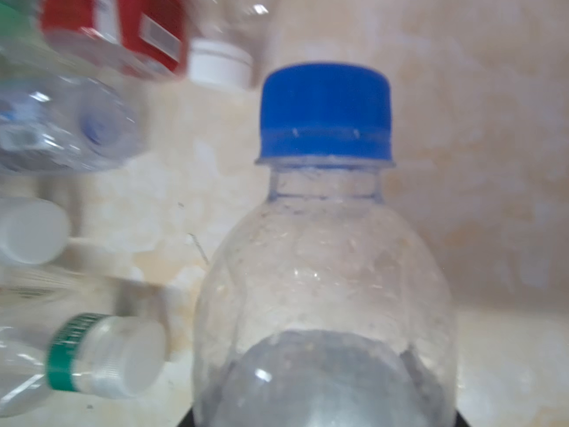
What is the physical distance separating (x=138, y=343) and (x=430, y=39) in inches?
8.68

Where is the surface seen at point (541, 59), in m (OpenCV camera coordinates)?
(0.119, -0.067, 0.120)

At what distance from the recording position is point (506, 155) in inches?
5.00

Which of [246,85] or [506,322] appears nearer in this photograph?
[506,322]

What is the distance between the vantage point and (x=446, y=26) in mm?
134

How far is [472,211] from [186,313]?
0.178 metres

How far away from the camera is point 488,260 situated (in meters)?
0.132

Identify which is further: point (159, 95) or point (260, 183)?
point (159, 95)

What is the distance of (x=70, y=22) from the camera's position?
14.7 cm

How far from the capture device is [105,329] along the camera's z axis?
0.605 feet

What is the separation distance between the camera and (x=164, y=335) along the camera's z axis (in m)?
0.201

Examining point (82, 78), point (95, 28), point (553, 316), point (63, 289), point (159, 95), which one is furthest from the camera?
point (63, 289)

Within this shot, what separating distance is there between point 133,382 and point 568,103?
257mm

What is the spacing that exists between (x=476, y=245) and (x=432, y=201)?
2.9cm

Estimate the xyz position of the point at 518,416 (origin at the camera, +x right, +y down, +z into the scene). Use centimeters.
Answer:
(11.1, 9.0, 13.1)

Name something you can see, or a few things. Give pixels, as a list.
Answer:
- bottle (324, 270)

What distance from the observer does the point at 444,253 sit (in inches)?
5.49

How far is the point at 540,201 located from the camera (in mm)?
123
